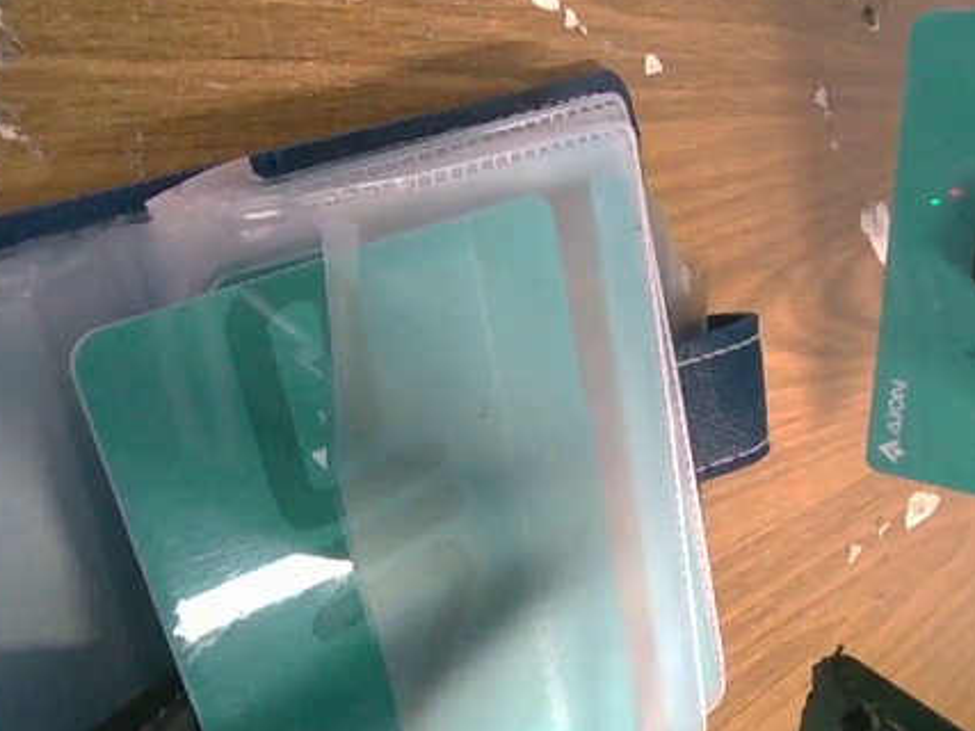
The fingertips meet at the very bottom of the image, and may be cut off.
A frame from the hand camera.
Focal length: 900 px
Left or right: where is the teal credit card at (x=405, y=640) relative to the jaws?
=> left
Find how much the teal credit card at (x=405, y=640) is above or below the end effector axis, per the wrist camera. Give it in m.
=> up by 0.007
